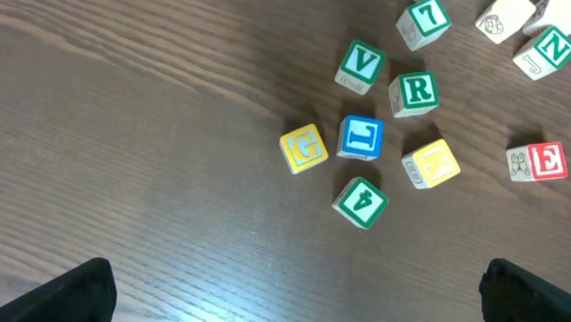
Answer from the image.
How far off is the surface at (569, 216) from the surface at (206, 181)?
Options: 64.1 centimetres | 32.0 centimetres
32.0 centimetres
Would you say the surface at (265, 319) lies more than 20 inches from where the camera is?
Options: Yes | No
No
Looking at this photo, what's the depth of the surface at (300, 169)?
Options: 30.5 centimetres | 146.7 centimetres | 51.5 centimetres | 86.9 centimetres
30.5 centimetres
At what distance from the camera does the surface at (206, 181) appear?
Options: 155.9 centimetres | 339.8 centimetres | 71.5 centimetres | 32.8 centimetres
32.8 centimetres
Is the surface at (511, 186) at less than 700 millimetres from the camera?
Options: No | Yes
Yes
